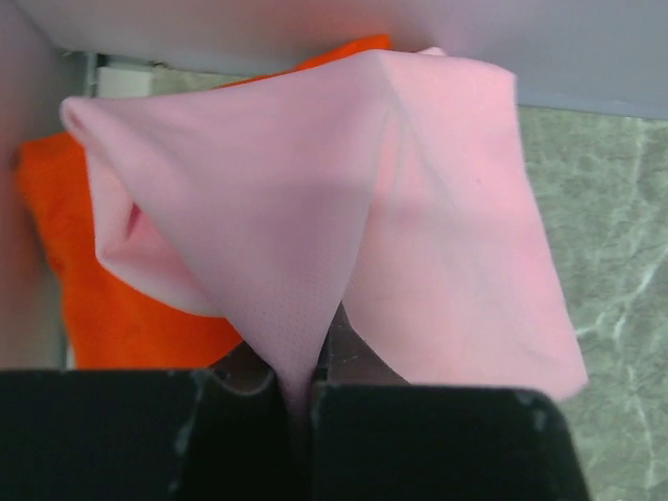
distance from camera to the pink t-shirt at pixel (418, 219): 20 centimetres.
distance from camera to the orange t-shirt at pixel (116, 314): 21 centimetres.
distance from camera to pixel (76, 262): 21 centimetres.
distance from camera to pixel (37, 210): 21 centimetres.
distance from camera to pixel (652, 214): 29 centimetres.
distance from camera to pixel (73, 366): 23 centimetres.
